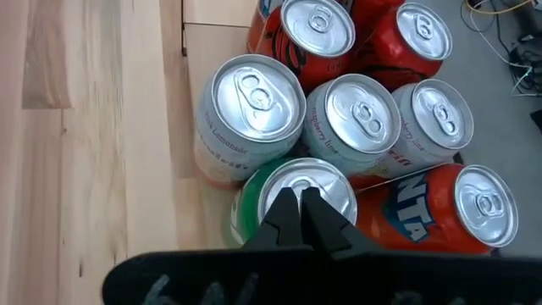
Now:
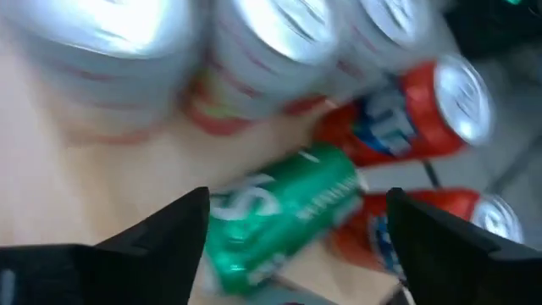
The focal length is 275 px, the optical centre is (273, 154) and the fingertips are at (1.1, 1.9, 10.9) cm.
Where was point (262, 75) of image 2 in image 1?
[337, 158]
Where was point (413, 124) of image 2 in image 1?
[432, 215]
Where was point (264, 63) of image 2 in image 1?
[338, 151]
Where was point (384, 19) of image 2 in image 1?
[432, 128]
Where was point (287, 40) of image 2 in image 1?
[355, 137]
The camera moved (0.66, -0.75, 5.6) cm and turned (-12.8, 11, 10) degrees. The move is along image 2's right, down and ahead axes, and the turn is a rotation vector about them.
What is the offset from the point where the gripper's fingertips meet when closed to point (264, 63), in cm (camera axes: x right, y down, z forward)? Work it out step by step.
Same point in image 1: (338, 151)
Lens distortion: small, but there's too little parallax to triangulate reliably
Depth ≈ 11.2 cm
Right of the camera = (x - centre x) × depth / focal length = (264 - 273) × 11.2 / 275 = -0.4 cm
Down from the camera = (y - centre y) × depth / focal length = (63 - 154) × 11.2 / 275 = -3.7 cm
From the fingertips = (right, down, depth) - fingertips = (-0.4, -3.7, 11.2) - (1.1, 1.9, 10.9) = (-1.5, -5.6, 0.3) cm
Is that point where the fingertips would close? no
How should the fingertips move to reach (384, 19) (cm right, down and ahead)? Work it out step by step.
Same point in image 1: (432, 128)
Lens distortion: small
With the camera's turn undone = (432, 128) rotated by (12.8, -11, -10) degrees = (363, 46)
Disparity in y = 46 - 19 = 27 px
Pixels from centre = 46 - 154 = -108 px
Depth = (focal length × move down - pixels from centre × move ahead) / disparity = (275 × (-0.75) - (-108) × 5.6) / 27 = (-206.25 - (-604.8)) / 27 = 398.55 / 27 = 14.8 cm
Right of the camera = (x - centre x) × depth / focal length = (384 - 273) × 14.8 / 275 = 6.0 cm
Down from the camera = (y - centre y) × depth / focal length = (19 - 154) × 14.8 / 275 = -7.3 cm
From the fingertips = (right, down, depth) - fingertips = (6.0, -7.3, 14.8) - (1.1, 1.9, 10.9) = (4.9, -9.2, 3.9) cm
Is that point where the fingertips would close? no
